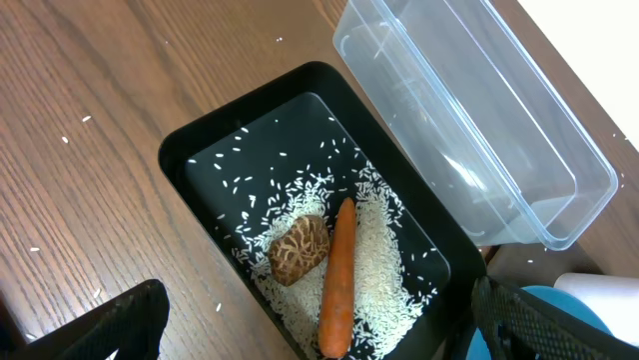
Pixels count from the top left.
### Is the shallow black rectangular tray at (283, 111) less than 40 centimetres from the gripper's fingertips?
yep

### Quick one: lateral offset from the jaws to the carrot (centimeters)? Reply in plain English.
About 1.4 centimetres to the right, I think.

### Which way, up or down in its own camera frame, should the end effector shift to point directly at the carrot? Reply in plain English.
I'd say down.

